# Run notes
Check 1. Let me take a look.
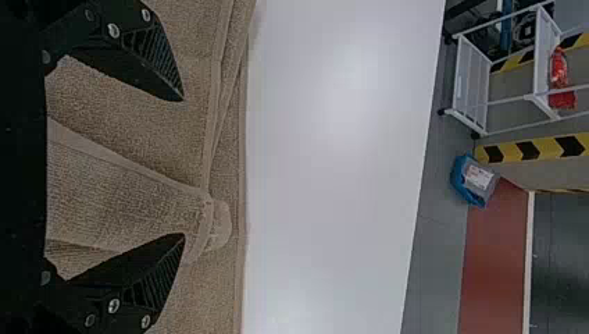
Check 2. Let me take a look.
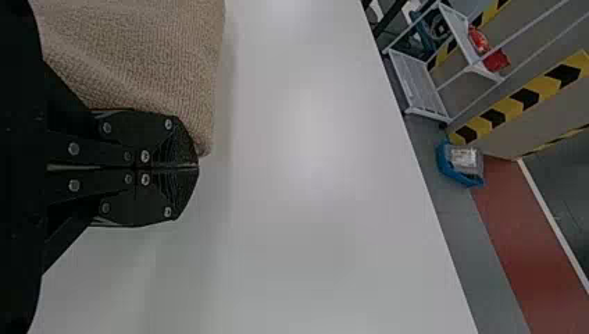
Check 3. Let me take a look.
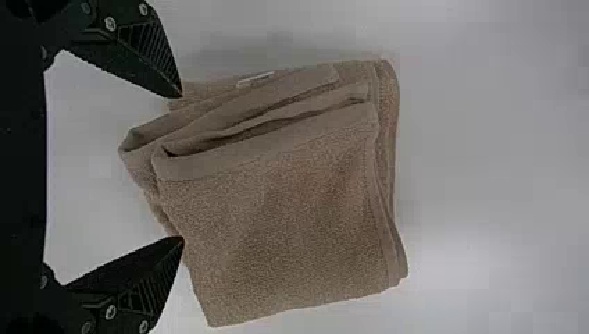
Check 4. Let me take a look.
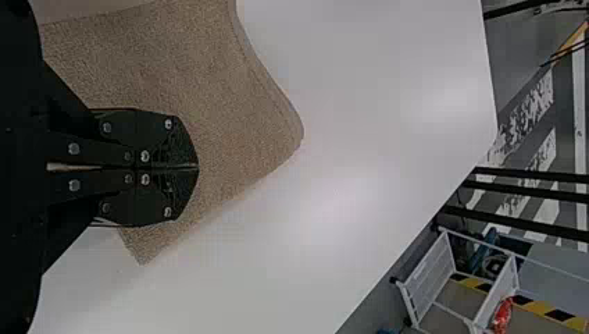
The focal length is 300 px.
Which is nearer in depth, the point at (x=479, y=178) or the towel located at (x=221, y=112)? towel located at (x=221, y=112)
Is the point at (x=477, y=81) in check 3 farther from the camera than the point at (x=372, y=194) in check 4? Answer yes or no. no
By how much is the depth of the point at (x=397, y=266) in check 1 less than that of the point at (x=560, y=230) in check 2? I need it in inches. 73.2
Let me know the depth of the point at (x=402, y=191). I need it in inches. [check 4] 18.2
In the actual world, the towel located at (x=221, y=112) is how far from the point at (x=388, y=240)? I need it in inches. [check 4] 12.5
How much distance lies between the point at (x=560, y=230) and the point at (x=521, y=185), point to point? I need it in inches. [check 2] 16.5
